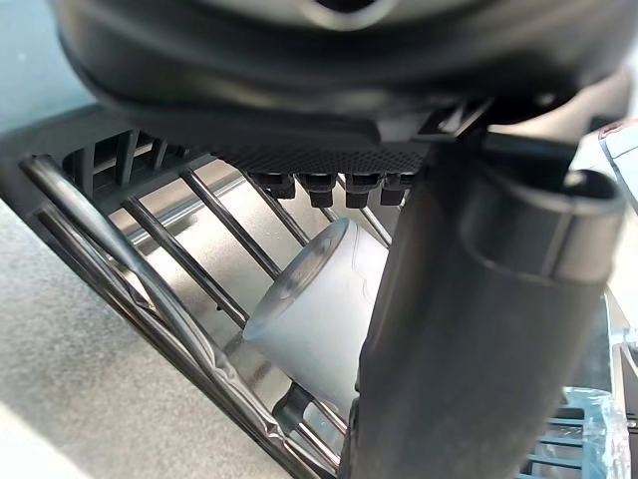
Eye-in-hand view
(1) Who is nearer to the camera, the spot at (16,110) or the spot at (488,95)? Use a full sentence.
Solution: Between the spot at (488,95) and the spot at (16,110), the nearer to the camera turns out to be the spot at (488,95).
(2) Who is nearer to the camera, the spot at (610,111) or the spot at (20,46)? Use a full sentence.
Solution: Between the spot at (20,46) and the spot at (610,111), the nearer to the camera turns out to be the spot at (610,111).
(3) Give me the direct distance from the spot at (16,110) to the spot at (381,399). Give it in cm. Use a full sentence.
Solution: Taking depth into account, the spot at (16,110) and the spot at (381,399) are 11.8 centimeters apart.
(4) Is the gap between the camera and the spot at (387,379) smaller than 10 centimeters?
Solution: yes
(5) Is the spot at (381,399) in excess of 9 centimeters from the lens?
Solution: no
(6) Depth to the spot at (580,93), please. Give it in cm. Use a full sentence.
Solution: The spot at (580,93) has a depth from the camera of 4.3 centimeters.
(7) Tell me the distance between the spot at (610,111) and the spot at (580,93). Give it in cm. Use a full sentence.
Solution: In the real scene, the spot at (610,111) and the spot at (580,93) are separated by 0.6 centimeters, point to point.
